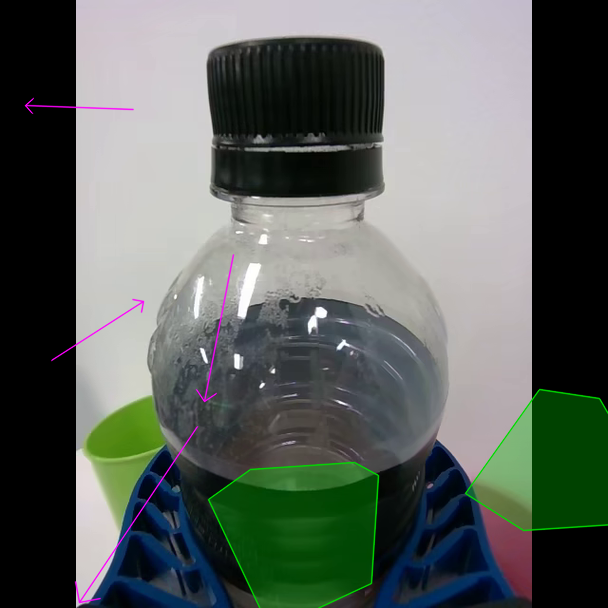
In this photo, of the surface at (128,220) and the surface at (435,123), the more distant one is the surface at (128,220).
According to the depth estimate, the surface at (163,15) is 16 inches from the camera.
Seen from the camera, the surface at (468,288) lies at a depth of 10 inches.
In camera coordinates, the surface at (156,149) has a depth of 18 inches.
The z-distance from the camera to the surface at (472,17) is 9 inches.
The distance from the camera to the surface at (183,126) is 16 inches.
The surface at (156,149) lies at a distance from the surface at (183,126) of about 2 inches.
